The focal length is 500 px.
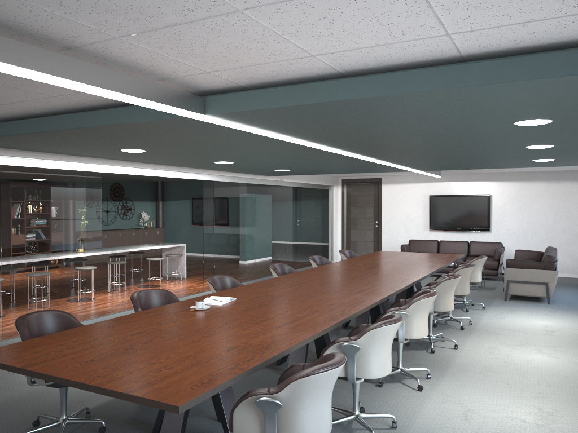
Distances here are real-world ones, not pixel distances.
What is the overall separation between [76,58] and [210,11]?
3.16 ft

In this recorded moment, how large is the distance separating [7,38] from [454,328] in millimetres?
5441

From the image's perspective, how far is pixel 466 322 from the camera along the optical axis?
6263 millimetres

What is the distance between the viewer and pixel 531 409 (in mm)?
3587

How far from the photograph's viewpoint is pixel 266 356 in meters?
2.50

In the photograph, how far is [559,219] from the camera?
33.9ft

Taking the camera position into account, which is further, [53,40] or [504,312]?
[504,312]

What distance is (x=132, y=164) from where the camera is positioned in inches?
256

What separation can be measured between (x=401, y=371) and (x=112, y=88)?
3107mm

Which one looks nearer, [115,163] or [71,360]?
[71,360]

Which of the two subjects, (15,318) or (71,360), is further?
(15,318)

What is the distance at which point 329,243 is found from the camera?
1241cm

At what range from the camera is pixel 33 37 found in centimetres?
217

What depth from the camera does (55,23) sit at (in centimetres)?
201

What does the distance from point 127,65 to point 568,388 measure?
401 centimetres

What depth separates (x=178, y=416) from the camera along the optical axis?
2.86 m

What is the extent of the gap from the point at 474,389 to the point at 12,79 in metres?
3.92

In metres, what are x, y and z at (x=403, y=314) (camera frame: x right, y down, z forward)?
(0.90, 0.77, 3.93)

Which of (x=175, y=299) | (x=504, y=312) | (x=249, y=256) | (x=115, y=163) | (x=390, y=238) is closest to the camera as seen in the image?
(x=175, y=299)

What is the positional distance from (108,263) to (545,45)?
760 cm

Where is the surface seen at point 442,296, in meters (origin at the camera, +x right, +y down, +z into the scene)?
(1.54, 0.80, 5.00)

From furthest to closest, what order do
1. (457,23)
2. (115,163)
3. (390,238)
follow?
(390,238) → (115,163) → (457,23)

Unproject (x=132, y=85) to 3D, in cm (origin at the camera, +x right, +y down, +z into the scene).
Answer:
(-81, -68, 260)
